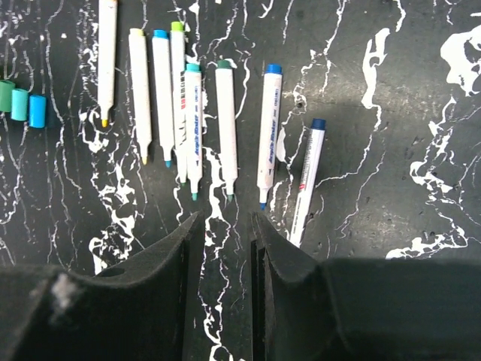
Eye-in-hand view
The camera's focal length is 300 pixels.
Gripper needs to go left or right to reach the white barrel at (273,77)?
With the gripper as reference, the white barrel at (273,77) sits to the right.
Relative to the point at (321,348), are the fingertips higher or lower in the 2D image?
In the 2D image, the fingertips appear higher than the point at (321,348).
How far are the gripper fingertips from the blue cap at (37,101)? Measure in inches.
Measured at the fingertips, my distance to the blue cap at (37,101) is 10.0 inches.
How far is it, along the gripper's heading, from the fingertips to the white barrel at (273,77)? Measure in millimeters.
Along where the gripper points, the separation between its tips and the white barrel at (273,77) is 112 millimeters.
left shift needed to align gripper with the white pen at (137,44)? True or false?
true
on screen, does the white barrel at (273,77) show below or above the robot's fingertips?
The white barrel at (273,77) appears above the robot's fingertips in the photo.
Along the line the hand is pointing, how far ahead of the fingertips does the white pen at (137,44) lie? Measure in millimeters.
The gripper's remaining advance to be level with the white pen at (137,44) is 161 millimeters.
